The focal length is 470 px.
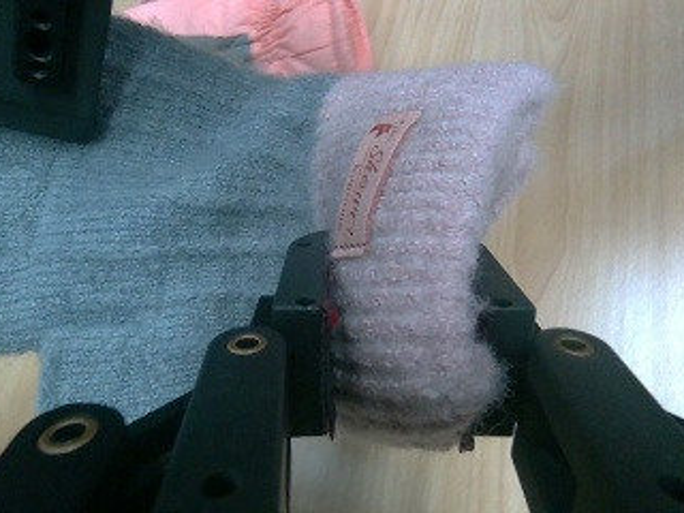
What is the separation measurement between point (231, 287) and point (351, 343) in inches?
1.95

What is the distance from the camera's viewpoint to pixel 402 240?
8.6 cm

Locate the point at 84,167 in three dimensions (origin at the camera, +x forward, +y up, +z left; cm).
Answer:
(12.2, 2.4, 6.8)

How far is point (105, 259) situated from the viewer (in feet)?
0.390

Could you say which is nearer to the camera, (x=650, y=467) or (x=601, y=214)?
(x=650, y=467)

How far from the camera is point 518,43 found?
0.884ft

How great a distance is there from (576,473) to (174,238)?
0.105 meters

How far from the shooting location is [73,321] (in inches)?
4.54

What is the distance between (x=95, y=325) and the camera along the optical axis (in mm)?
115

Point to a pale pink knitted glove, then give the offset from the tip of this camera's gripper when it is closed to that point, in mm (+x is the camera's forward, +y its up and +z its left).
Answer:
[428,169], offset (-26, 24, -7)

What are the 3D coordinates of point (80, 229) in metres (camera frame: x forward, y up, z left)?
(0.119, 0.007, 0.068)

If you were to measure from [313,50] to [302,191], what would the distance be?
0.490ft

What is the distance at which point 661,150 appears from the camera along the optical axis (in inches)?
8.68

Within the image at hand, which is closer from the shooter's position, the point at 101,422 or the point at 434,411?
the point at 101,422

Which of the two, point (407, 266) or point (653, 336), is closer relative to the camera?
point (407, 266)

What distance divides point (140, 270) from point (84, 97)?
46 mm

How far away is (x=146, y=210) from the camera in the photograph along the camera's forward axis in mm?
122

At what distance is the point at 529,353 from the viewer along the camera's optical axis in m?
0.075
